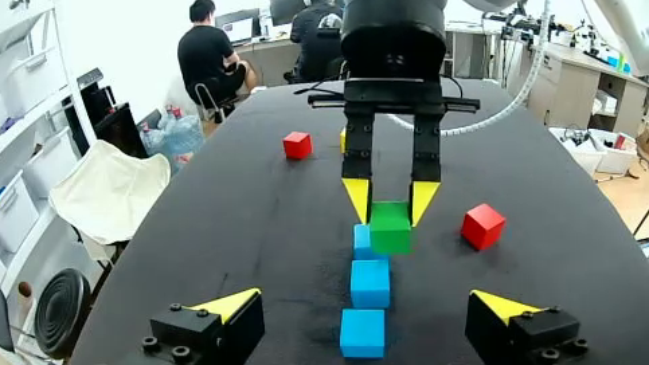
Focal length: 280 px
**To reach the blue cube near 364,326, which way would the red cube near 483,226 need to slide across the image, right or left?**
Left

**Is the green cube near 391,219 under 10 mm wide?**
No

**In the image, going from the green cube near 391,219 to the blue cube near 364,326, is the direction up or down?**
Down

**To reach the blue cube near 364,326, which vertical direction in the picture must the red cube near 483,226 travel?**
Down

